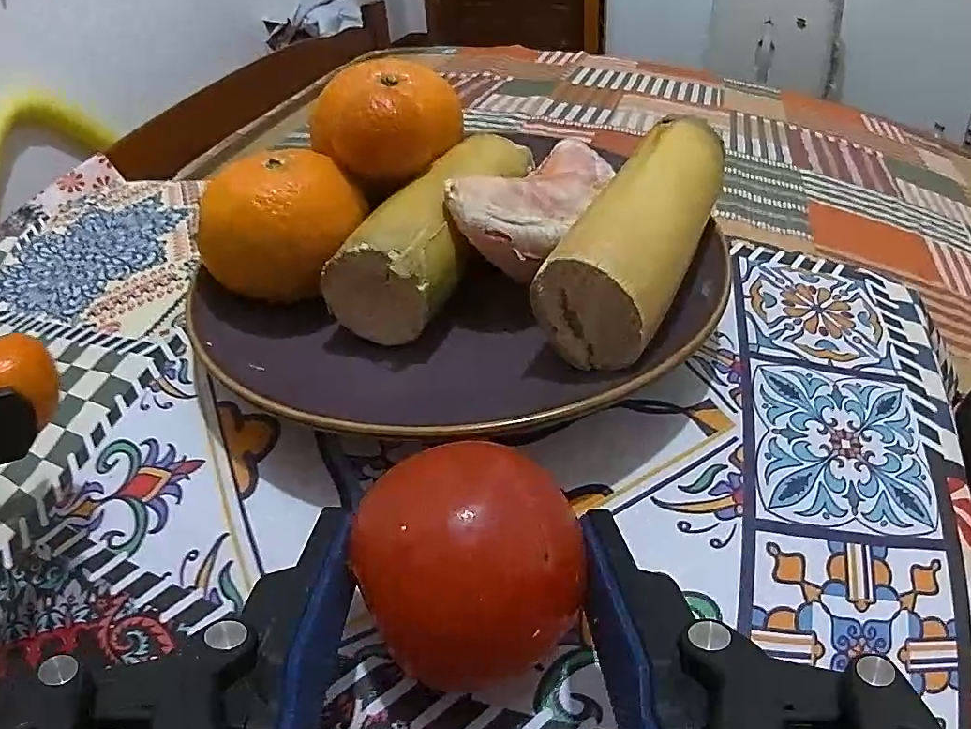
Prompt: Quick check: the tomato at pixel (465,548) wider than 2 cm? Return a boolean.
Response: true

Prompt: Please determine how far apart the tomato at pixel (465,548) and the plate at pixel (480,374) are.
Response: 0.078 m

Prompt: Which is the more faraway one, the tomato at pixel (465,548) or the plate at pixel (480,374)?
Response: the plate

